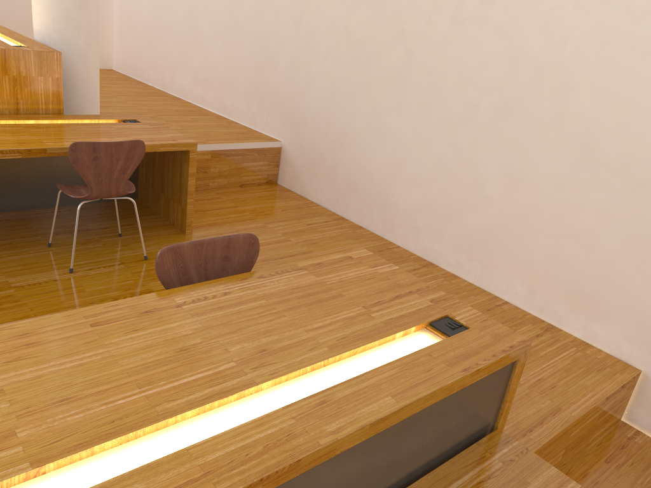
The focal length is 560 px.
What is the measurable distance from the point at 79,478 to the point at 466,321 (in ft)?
3.88

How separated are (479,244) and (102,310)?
8.21 ft

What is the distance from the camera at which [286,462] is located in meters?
1.12

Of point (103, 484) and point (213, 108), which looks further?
point (213, 108)

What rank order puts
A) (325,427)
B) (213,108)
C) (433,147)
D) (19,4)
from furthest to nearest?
(19,4), (213,108), (433,147), (325,427)

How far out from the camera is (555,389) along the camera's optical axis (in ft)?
8.49

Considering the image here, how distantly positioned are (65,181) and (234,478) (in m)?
3.19

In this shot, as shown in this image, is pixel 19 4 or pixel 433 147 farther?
pixel 19 4

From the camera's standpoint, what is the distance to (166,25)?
6.05 meters

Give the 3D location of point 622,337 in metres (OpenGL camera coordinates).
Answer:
(1.54, -0.48, -2.92)

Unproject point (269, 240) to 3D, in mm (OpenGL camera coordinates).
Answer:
(-373, 23, -3735)

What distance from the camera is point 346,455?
1.28 m

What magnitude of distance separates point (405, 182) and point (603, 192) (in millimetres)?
1323

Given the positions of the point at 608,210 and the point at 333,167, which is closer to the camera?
the point at 608,210

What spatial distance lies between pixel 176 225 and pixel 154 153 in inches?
20.8

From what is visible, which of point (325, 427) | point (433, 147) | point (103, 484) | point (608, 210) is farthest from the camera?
point (433, 147)

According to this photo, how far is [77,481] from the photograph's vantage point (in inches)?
40.9

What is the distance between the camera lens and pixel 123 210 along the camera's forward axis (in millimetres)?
3851

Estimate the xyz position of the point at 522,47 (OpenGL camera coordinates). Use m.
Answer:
(1.08, 1.07, -3.09)

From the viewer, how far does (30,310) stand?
258 centimetres

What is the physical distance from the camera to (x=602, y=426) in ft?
9.03

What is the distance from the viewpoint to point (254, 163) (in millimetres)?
4720

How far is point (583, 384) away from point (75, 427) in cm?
232
